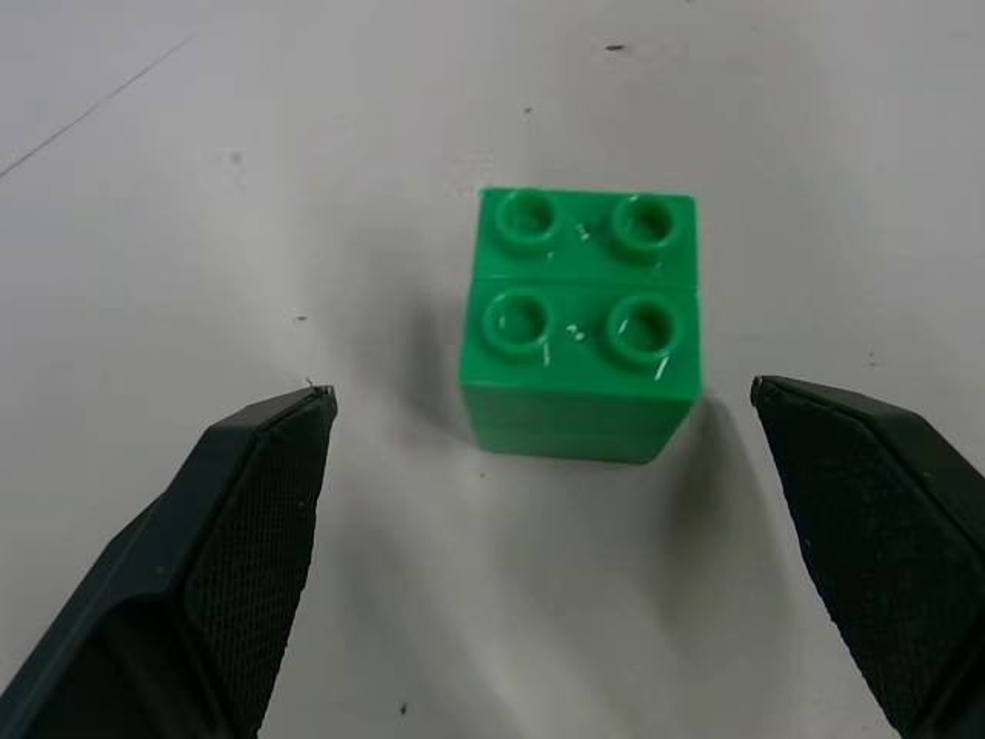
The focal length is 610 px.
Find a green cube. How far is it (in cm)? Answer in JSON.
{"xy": [579, 365], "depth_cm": 8.2}
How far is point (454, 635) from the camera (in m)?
0.10
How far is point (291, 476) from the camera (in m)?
0.08
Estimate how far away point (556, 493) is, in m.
0.11
